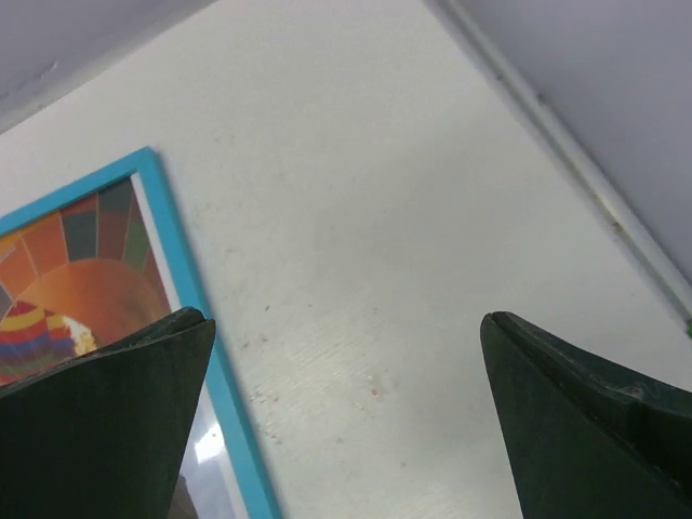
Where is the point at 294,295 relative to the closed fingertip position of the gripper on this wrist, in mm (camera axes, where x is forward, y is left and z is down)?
(314, 50, 18)

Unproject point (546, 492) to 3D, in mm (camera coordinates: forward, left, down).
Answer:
(101, -44, 51)

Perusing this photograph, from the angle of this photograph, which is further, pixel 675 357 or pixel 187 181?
pixel 187 181

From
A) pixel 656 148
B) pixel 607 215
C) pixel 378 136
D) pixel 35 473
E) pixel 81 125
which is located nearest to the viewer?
pixel 35 473

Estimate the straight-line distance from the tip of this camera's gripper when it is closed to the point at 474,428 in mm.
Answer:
310

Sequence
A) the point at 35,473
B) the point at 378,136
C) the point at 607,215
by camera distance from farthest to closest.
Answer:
the point at 378,136
the point at 607,215
the point at 35,473

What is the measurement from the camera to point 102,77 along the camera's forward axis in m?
0.57

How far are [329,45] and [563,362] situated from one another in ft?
1.66

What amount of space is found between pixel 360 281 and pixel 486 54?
0.29m

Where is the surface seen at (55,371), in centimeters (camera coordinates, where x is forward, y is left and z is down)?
(9.0, 5.6, 2.1)

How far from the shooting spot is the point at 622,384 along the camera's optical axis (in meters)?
0.08

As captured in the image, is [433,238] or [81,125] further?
[81,125]

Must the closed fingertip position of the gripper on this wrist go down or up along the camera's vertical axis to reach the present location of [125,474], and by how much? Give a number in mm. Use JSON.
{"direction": "down", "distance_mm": 26}

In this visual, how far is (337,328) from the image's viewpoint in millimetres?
449

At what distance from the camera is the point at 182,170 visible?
519 mm

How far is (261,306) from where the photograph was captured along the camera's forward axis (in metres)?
0.47

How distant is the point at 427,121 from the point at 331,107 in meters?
0.10

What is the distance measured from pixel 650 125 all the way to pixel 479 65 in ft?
0.60

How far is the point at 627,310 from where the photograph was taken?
40.8 cm

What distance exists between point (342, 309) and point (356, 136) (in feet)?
0.60

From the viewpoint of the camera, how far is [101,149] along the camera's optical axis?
544mm

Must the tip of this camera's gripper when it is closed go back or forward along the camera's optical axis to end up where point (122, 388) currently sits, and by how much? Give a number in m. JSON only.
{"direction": "back", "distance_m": 0.055}

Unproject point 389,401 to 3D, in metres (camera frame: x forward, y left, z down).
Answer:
(0.425, -0.040, 0.129)

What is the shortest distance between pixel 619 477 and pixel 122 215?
0.53m

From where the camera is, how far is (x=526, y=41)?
0.48 meters

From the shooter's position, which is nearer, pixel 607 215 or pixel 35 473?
pixel 35 473

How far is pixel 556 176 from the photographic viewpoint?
0.45m
